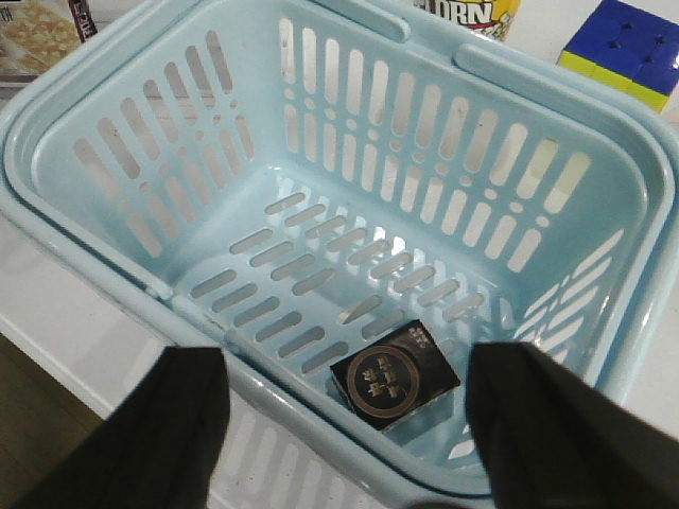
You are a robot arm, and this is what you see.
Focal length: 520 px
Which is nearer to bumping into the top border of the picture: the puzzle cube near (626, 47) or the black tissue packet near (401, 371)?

The puzzle cube

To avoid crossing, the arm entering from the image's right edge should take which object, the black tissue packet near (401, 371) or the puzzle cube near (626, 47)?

The puzzle cube

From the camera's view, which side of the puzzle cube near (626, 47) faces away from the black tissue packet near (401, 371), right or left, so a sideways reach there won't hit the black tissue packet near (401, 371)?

Right

